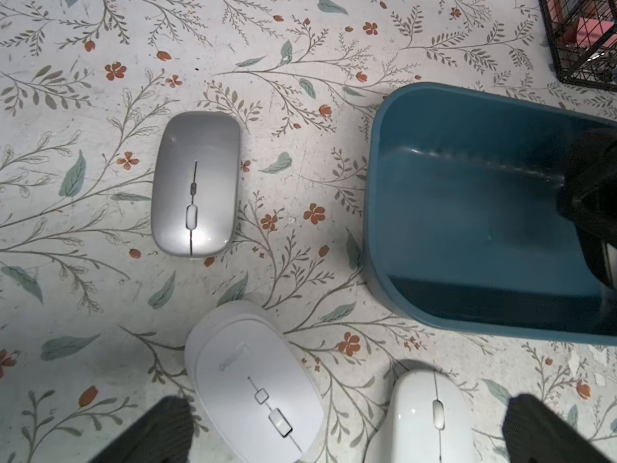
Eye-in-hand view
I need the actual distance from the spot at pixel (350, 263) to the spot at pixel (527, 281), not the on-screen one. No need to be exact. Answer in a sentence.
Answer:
In the real scene, the spot at pixel (350, 263) and the spot at pixel (527, 281) are separated by 15cm, point to point.
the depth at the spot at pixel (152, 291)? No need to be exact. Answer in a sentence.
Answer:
The spot at pixel (152, 291) lies at roughly 24cm from the camera.
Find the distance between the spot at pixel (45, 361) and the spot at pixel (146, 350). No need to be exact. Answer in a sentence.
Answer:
Measured in 3D, the distance from the spot at pixel (45, 361) to the spot at pixel (146, 350) is 6cm.
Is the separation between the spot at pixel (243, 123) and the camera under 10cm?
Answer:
no
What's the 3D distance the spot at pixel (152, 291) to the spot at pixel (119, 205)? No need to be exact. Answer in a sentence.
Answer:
A straight line from the spot at pixel (152, 291) to the spot at pixel (119, 205) would be 7cm long.
